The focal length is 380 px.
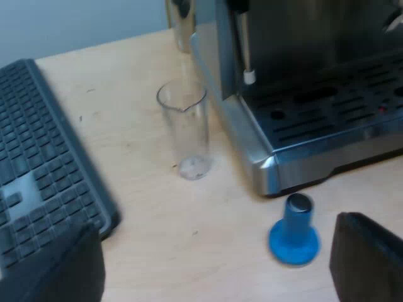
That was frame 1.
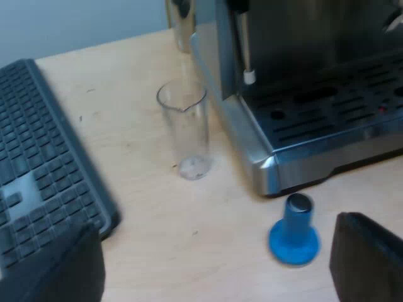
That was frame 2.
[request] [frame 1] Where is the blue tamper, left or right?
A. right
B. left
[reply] A.
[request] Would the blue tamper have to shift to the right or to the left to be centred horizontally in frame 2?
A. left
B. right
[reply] A.
